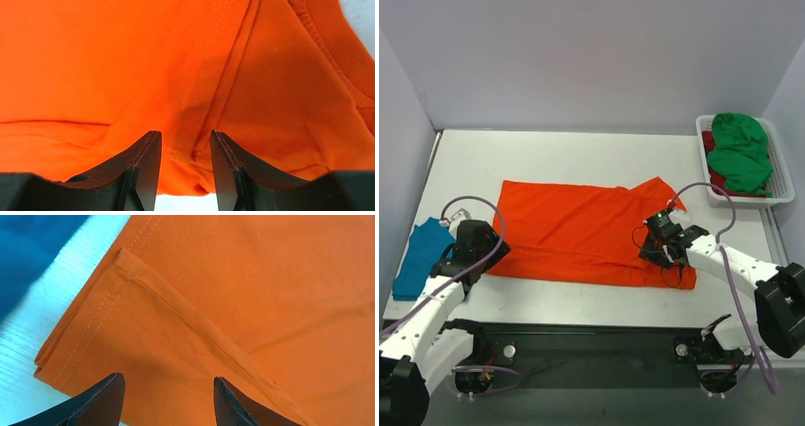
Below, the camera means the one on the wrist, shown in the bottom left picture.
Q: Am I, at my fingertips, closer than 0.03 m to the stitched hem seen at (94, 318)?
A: no
